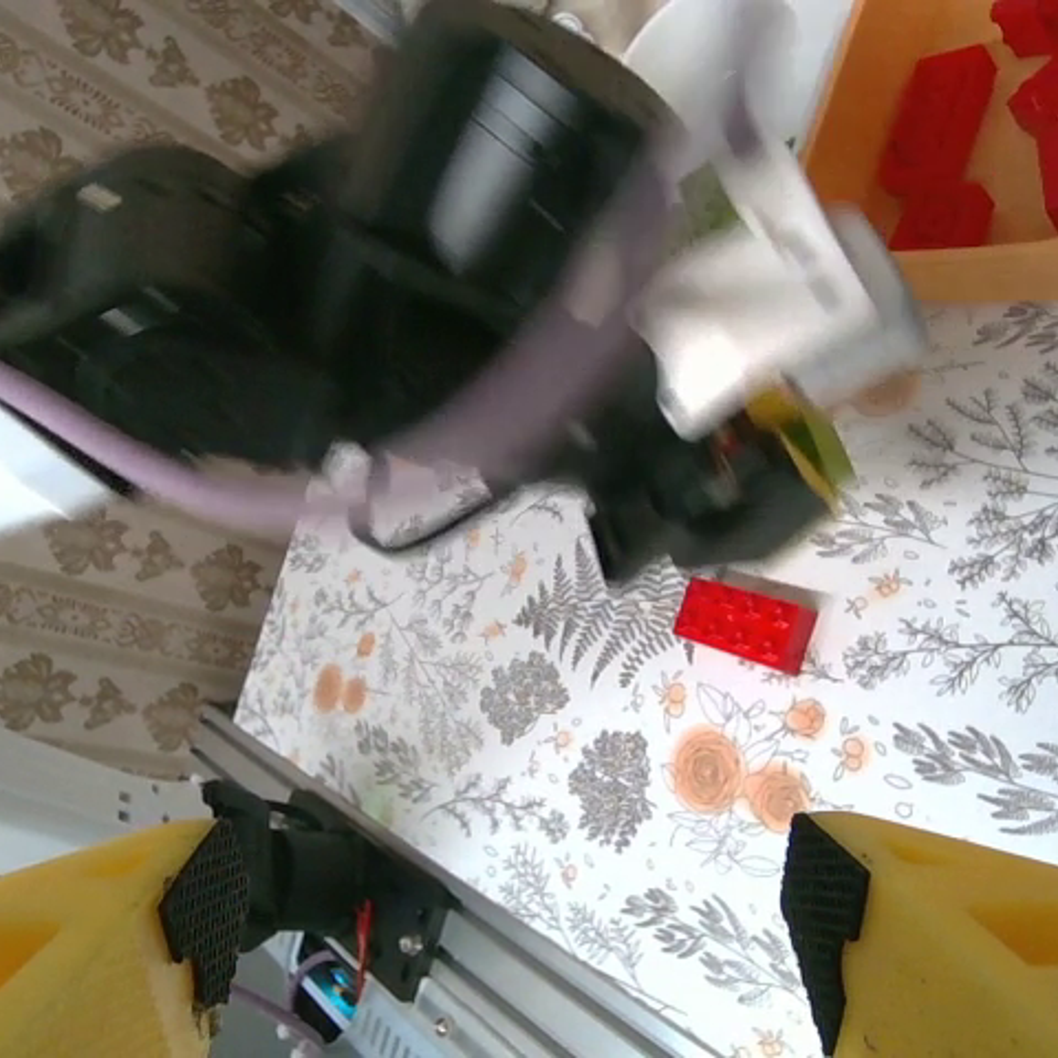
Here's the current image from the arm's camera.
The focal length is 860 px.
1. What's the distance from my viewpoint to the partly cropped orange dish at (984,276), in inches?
around 13.6 in
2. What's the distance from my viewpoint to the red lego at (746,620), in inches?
around 16.0 in
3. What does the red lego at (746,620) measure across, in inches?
around 1.2 in
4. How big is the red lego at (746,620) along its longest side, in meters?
around 0.063 m
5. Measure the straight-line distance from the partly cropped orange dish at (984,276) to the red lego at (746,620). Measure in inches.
around 7.0 in
